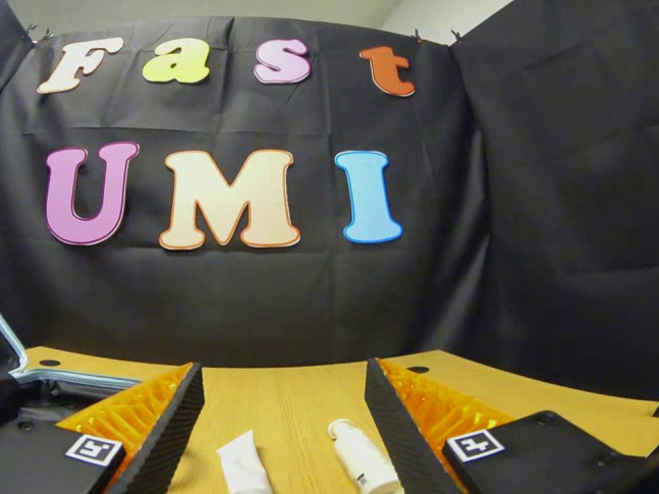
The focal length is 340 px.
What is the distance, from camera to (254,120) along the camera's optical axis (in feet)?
3.148

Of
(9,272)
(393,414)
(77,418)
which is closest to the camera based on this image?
(77,418)

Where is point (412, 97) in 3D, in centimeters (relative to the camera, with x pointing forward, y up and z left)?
(115.7, 66.6, -35.0)

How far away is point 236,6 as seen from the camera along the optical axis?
193.4 centimetres

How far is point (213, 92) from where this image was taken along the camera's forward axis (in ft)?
3.082

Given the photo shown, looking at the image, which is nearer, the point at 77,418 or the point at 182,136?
the point at 77,418

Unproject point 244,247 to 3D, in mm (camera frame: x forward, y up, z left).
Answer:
(866, -1, 228)

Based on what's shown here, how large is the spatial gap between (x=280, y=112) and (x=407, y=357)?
0.955 m

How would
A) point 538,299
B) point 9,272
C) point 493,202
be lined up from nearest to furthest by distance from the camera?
point 9,272, point 538,299, point 493,202

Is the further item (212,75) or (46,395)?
(212,75)

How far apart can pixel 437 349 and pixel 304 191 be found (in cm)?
70.5

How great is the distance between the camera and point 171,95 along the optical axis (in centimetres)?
88.9

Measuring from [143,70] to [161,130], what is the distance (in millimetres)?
344

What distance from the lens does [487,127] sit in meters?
1.146

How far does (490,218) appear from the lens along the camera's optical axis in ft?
3.725

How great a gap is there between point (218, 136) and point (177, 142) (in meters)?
0.129

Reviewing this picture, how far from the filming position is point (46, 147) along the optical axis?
71.2 cm

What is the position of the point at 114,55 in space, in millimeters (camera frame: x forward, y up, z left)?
(845, 836, 801)

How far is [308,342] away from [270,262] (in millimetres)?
272

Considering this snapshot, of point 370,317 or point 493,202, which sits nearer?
point 370,317

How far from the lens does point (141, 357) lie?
2.428ft

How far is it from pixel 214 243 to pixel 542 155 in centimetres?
111.5

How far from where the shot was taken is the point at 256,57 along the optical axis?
1.019m
